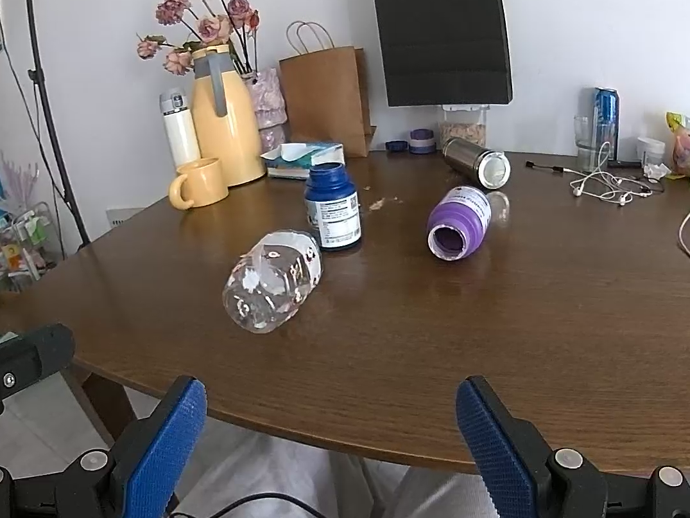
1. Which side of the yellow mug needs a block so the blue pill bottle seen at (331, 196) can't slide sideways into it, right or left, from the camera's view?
Right
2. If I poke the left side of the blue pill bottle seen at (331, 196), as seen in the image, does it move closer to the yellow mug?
No
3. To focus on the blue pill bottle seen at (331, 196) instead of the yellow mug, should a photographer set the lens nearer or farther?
Nearer
